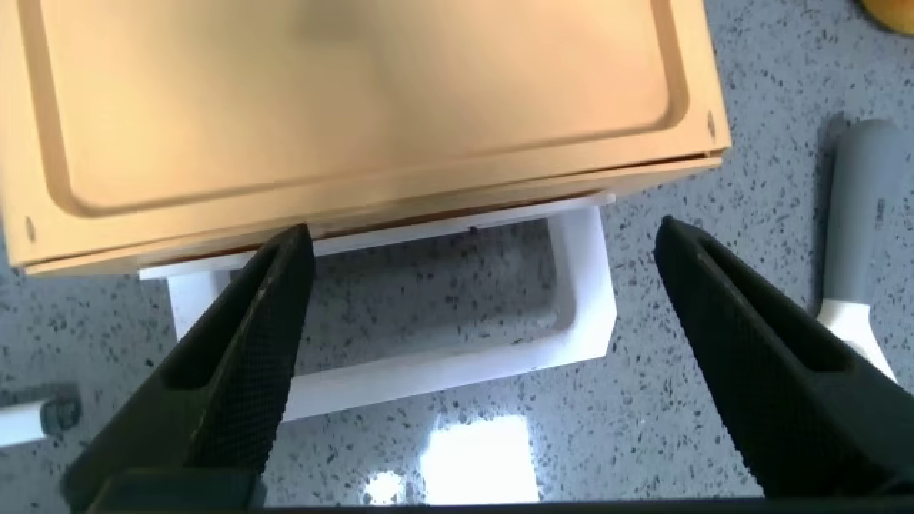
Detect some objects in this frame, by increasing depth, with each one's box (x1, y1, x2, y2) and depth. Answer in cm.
wooden cutting board: [0, 0, 730, 264], 11.6 cm
white plastic frame: [140, 194, 617, 421], 15.9 cm
white cylindrical marker: [0, 398, 80, 448], 16.5 cm
gray handled spatula: [818, 120, 910, 381], 20.6 cm

